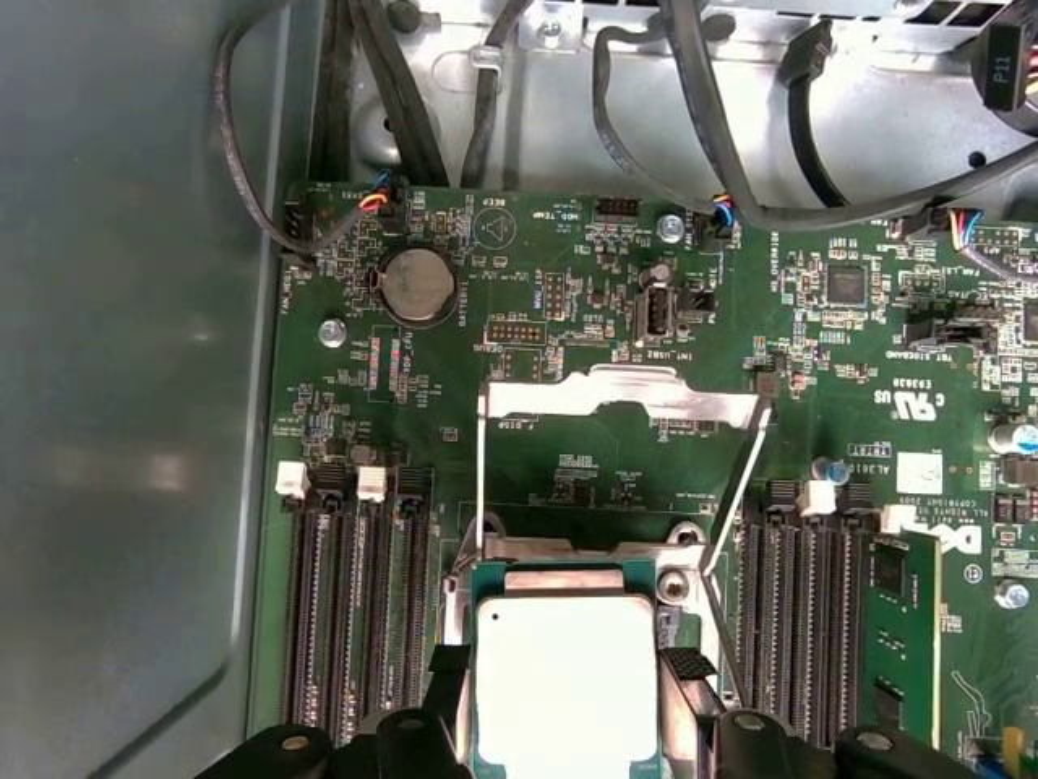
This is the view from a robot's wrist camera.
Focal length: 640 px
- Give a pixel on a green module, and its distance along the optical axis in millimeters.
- (905, 633), 155 millimeters
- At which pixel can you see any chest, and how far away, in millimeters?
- Not in the image
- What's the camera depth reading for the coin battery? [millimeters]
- 176 millimeters
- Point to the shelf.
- No shelf visible
